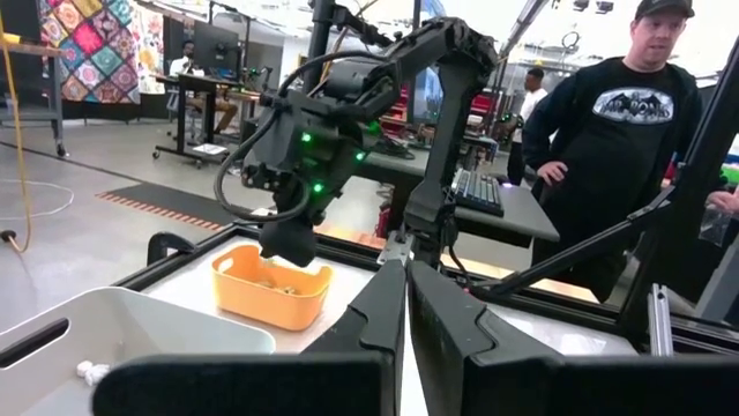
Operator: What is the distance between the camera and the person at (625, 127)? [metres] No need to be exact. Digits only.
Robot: 1.2
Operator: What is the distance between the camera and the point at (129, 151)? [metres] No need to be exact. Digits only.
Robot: 4.2
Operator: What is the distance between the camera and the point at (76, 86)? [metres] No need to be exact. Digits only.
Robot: 4.8
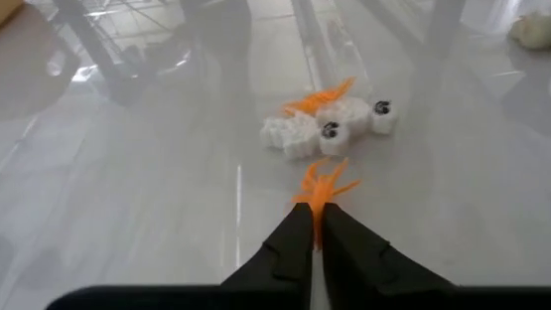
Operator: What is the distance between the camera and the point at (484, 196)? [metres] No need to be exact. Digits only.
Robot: 0.1
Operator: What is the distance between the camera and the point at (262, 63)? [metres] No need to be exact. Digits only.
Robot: 0.2
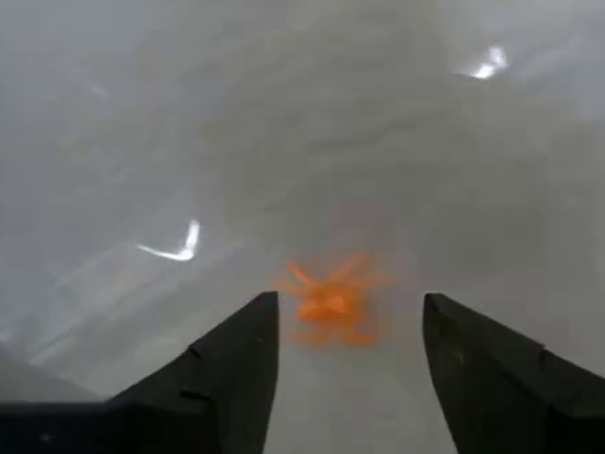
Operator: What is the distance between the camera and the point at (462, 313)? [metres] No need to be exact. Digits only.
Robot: 0.1
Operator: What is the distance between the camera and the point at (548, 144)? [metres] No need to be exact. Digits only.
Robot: 0.1
